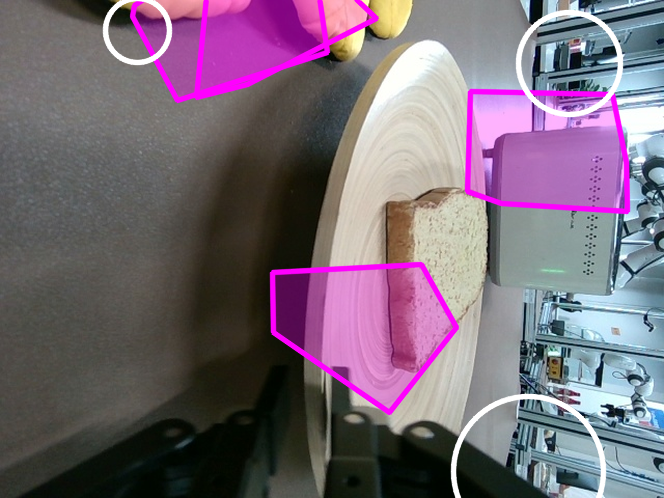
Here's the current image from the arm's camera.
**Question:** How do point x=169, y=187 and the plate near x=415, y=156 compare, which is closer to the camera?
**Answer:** Point x=169, y=187

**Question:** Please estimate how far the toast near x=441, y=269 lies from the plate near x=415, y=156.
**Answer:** Around 8.3 cm

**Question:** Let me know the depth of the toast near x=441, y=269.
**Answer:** Around 29.2 cm

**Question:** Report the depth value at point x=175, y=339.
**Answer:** Around 13.8 cm

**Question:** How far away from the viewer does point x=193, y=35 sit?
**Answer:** Around 13.7 cm

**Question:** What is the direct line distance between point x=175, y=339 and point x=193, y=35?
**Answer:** Around 10.5 cm

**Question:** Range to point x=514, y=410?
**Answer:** Around 122.4 cm

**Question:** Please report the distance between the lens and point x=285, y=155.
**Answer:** Around 18.5 cm

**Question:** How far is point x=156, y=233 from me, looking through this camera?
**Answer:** Around 12.9 cm

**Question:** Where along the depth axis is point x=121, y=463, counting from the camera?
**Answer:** Around 9.7 cm

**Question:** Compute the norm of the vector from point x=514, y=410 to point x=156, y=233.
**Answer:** Around 134.3 cm

